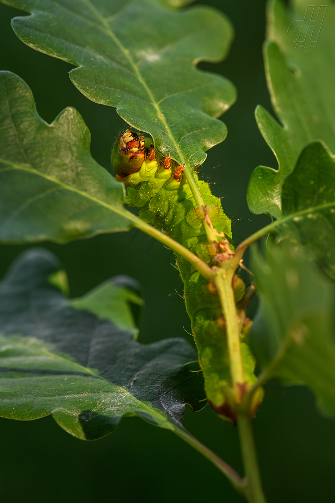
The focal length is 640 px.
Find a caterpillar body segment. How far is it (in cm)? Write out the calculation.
Location: (190, 231)
Edges: (129, 129), (252, 413)
Apparent size = √((252 - 129)² + (413 - 129)²) = 309 px
Real size ≈ 7.0 cm
Depth = focal length × real size / apparent size = 640 × 7.0 / 309 = 14.5 cm
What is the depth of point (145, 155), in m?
0.159
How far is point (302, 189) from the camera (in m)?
0.136
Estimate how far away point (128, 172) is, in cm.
15.8
